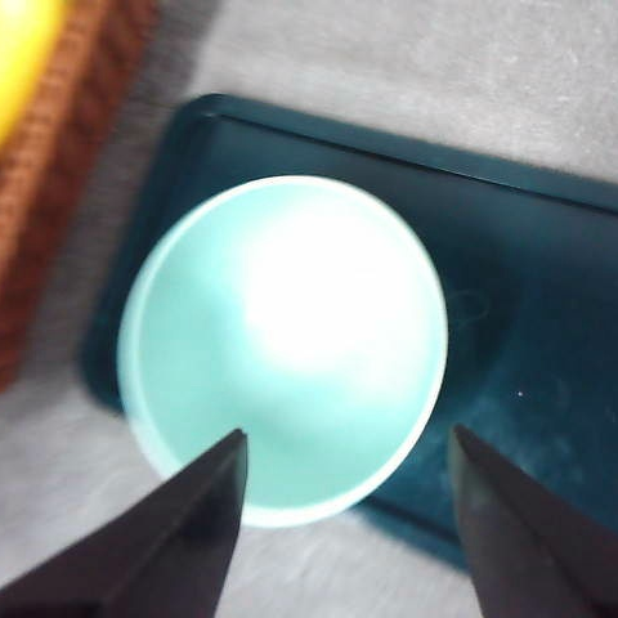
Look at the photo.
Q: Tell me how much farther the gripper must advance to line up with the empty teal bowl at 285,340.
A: around 0.130 m
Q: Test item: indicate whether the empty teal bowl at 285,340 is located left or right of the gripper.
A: left
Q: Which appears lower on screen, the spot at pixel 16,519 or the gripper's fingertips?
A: the spot at pixel 16,519
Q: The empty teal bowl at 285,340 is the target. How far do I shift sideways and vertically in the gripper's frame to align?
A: left by 0.027 m, down by 0.035 m
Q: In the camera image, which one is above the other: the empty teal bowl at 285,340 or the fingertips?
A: the empty teal bowl at 285,340
